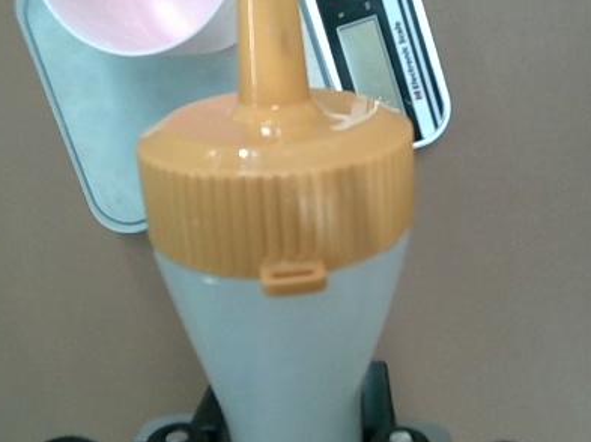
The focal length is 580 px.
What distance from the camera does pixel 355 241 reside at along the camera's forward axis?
9.8 cm

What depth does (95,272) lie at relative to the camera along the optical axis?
371 millimetres

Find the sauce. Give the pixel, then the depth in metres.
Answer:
(283,317), 0.102 metres

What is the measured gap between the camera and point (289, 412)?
11.5cm

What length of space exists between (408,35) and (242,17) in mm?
207

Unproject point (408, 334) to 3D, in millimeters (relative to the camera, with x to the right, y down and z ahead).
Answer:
(67, 67, 346)

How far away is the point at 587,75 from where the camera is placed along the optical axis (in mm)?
296

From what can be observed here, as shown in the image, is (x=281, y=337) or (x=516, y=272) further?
(x=516, y=272)

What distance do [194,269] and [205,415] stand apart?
0.158 ft

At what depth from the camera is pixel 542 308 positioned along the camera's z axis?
329mm

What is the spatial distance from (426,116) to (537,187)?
0.08m

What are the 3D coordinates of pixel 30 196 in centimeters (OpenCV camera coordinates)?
(-16.0, -1.6, 36.7)

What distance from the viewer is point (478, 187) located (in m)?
0.32

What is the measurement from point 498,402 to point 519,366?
26 mm

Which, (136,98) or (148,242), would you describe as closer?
(136,98)

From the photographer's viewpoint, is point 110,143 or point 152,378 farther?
point 152,378

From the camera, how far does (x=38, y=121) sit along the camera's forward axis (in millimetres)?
355

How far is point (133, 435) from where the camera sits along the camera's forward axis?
39.3cm
